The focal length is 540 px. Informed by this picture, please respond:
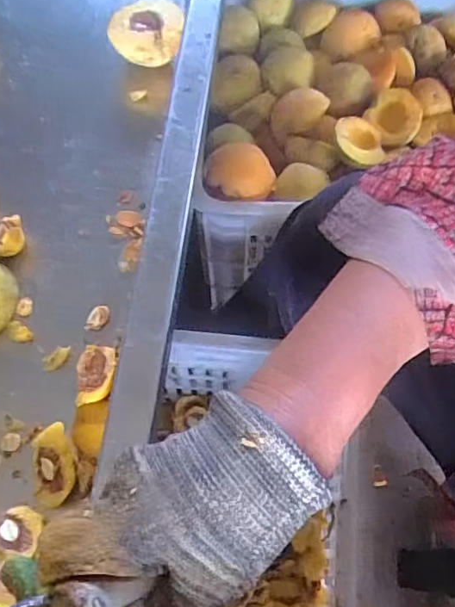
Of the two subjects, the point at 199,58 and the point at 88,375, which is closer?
the point at 88,375

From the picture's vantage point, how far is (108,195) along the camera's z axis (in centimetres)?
42.6

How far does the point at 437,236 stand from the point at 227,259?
0.435 meters

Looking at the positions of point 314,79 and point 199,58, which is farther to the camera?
point 314,79

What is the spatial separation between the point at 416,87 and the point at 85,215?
45.8cm

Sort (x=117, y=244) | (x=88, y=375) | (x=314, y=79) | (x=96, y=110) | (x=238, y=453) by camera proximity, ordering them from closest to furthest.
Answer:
(x=238, y=453) < (x=88, y=375) < (x=117, y=244) < (x=96, y=110) < (x=314, y=79)

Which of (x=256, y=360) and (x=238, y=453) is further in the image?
(x=256, y=360)

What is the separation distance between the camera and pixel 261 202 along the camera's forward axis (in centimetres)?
57.7

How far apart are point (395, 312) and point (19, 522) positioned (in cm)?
24.5

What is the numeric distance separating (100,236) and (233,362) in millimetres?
191

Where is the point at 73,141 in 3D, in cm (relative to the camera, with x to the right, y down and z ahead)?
(-12.7, -13.3, 45.6)

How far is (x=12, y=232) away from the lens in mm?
390

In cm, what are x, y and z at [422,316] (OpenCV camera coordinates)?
(9.1, 0.6, 25.6)

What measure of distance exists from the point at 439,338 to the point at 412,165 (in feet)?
0.301

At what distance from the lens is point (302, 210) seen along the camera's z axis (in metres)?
0.383

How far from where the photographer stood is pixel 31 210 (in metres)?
0.419

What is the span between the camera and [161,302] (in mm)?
332

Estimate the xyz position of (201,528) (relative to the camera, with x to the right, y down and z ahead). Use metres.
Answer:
(-0.010, 0.082, 0.192)

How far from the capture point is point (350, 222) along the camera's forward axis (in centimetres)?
29.8

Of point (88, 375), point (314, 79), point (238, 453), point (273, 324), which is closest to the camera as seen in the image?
point (238, 453)

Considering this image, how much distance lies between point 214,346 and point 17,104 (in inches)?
10.64

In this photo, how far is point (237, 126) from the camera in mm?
654

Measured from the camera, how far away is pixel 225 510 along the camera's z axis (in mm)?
194
